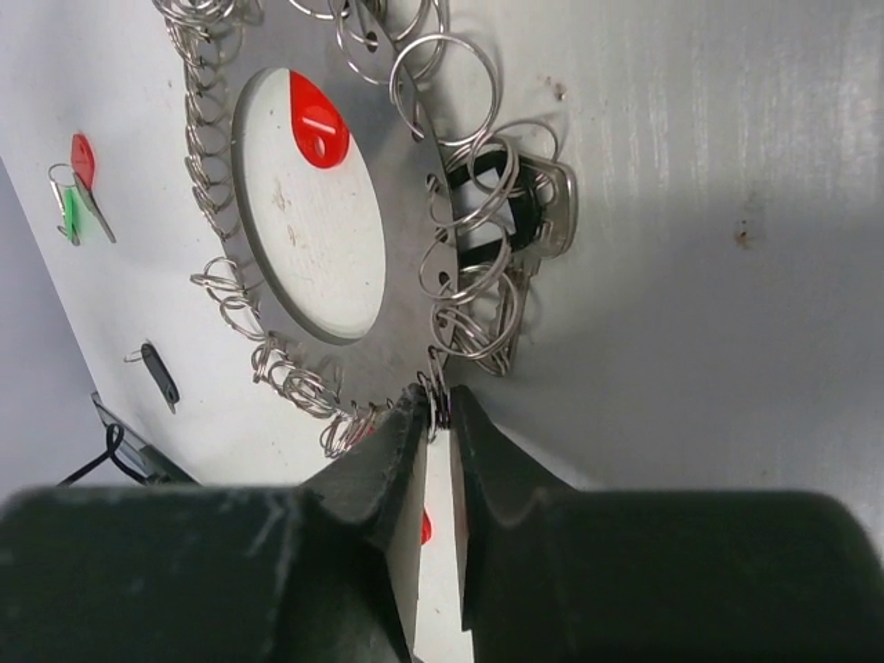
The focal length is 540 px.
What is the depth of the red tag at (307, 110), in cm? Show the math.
True span ≈ 2.7 cm
Endpoints: (290, 80), (337, 163)
Apparent span = √((337 - 290)² + (163 - 80)²) = 95 px
Distance = focal length × true span / apparent span = 540 × 2.7 / 95 = 15.3 cm
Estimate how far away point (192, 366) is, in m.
0.321
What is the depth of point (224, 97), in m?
0.182
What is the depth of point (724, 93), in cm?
8.1
